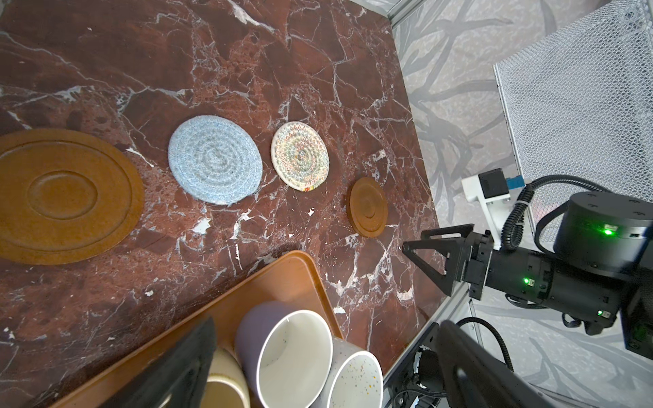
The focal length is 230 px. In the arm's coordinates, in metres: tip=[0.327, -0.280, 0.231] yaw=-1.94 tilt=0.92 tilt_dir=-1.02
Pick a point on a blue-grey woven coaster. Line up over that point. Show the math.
Blue-grey woven coaster: pixel (214, 156)
Spot straight below the gripper: (202, 286)
Error right in the image ≈ -0.004 m
Error up in the image ≈ 0.143 m
Image right, in the arm's axes = (cos(yaw), sin(yaw)) = (cos(-1.94), sin(-1.94)) = (-0.361, -0.933)
Image up, in the arm's axes = (-sin(yaw), cos(yaw)) = (0.933, -0.361)
Move = error right × image right + error up × image up = -0.004 × (-0.361, -0.933) + 0.143 × (0.933, -0.361) = (0.135, -0.048) m
Goal = tip + move = (0.327, -0.280) + (0.135, -0.048) = (0.462, -0.328) m
Distance to move = √(0.135² + (-0.048)²) = 0.143 m
Lined up before the move (within 0.02 m)? 0.143 ≥ 0.02, so no
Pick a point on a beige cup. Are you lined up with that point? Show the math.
Beige cup: pixel (225, 391)
Spot straight below the gripper: (202, 286)
Error right in the image ≈ 0.006 m
Error up in the image ≈ -0.068 m
Image right, in the arm's axes = (cos(yaw), sin(yaw)) = (cos(-1.94), sin(-1.94)) = (-0.361, -0.933)
Image up, in the arm's axes = (-sin(yaw), cos(yaw)) = (0.933, -0.361)
Move = error right × image right + error up × image up = 0.006 × (-0.361, -0.933) + (-0.068) × (0.933, -0.361) = (-0.066, 0.019) m
Goal = tip + move = (0.327, -0.280) + (-0.066, 0.019) = (0.261, -0.261) m
Distance to move = √((-0.066)² + 0.019²) = 0.069 m
Lined up (within 0.02 m)? 0.069 ≥ 0.02, so no
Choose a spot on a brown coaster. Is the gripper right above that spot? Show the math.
Brown coaster: pixel (71, 184)
Spot straight below the gripper: (202, 286)
Error right in the image ≈ -0.116 m
Error up in the image ≈ 0.089 m
Image right, in the arm's axes = (cos(yaw), sin(yaw)) = (cos(-1.94), sin(-1.94)) = (-0.361, -0.933)
Image up, in the arm's axes = (-sin(yaw), cos(yaw)) = (0.933, -0.361)
Move = error right × image right + error up × image up = -0.116 × (-0.361, -0.933) + 0.089 × (0.933, -0.361) = (0.125, 0.076) m
Goal = tip + move = (0.327, -0.280) + (0.125, 0.076) = (0.452, -0.204) m
Distance to move = √(0.125² + 0.076²) = 0.146 m
Lined up (within 0.02 m)? 0.146 ≥ 0.02, so no
